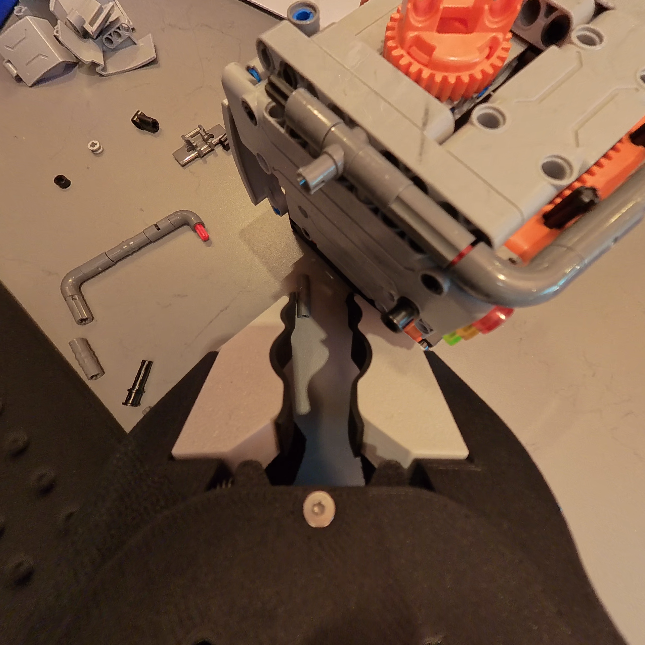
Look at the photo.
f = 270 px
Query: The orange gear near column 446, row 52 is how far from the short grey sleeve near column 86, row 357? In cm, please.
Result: roughly 19.1 centimeters
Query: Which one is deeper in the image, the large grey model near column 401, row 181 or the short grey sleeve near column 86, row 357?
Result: the short grey sleeve
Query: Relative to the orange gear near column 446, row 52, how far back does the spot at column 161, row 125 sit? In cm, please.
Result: roughly 12.9 centimeters
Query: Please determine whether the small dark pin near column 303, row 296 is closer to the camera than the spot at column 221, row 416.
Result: no
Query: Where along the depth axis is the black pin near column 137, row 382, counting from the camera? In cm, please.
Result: roughly 14.0 centimeters
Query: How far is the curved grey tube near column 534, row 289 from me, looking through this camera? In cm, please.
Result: roughly 4.8 centimeters
